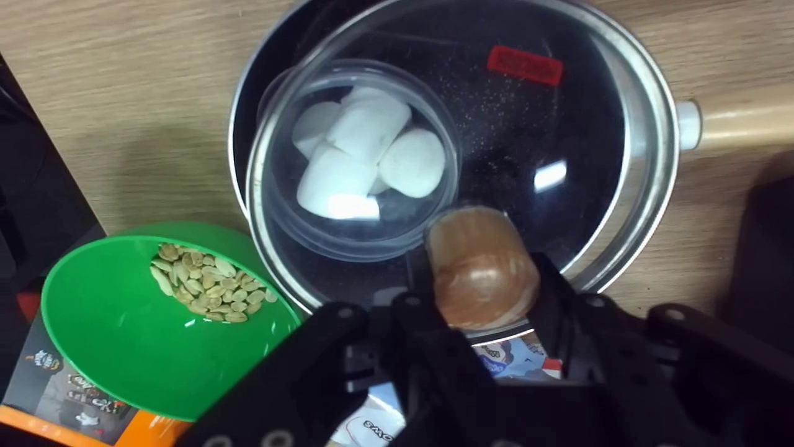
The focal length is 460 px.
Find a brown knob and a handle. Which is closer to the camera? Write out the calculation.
Brown knob: pixel (485, 282), depth ≈ 14.8 cm
Handle: pixel (748, 119), depth ≈ 18.8 cm
Comparison: 14.8 < 18.8
Closer to the camera: brown knob
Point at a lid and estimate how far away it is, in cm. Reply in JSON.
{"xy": [502, 155], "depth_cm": 19.9}
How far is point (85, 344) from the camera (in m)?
0.289
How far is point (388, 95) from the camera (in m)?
0.187
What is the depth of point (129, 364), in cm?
30.9
